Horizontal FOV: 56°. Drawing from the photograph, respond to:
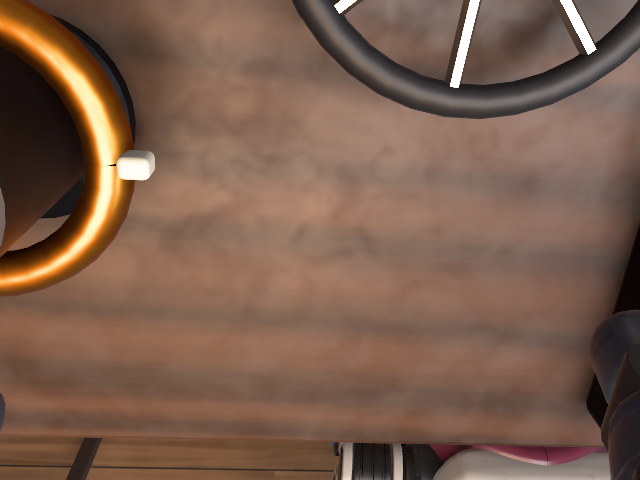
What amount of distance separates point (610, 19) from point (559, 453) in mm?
576

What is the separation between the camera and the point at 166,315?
37.9cm

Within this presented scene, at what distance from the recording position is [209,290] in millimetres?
373

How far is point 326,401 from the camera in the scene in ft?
1.35

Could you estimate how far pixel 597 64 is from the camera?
0.890ft

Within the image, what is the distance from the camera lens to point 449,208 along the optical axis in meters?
0.36

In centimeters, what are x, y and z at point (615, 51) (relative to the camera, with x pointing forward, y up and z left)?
(27.0, 8.4, -13.2)

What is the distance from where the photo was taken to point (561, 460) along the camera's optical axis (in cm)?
72.9

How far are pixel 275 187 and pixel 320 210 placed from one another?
30 millimetres

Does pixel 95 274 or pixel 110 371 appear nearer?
pixel 95 274

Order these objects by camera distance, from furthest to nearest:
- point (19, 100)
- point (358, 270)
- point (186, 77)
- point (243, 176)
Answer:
point (358, 270) → point (243, 176) → point (186, 77) → point (19, 100)

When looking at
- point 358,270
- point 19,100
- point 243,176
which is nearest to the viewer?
point 19,100

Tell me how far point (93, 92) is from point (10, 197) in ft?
0.19

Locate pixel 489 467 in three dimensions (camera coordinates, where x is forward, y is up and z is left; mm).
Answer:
(715, -270, -201)

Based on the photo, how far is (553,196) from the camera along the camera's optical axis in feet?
1.18

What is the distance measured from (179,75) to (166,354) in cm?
17.8

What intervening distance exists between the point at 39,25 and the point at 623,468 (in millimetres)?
242

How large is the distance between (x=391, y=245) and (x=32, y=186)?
0.675 feet

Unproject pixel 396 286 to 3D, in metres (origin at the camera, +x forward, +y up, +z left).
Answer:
(0.378, -0.029, -0.048)

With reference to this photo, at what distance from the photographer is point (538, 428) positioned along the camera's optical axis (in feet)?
1.41

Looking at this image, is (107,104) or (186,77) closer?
(107,104)

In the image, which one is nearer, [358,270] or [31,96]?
[31,96]

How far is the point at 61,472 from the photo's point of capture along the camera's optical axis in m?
1.38
